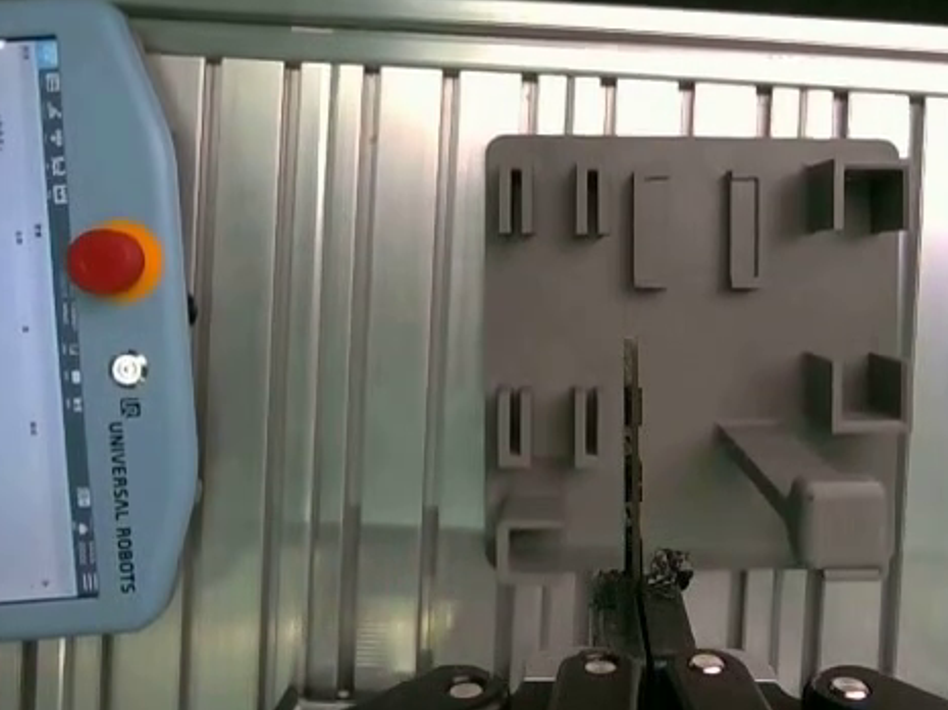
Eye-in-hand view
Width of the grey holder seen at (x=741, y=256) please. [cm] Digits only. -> 19.9
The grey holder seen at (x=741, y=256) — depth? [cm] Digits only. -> 39.5
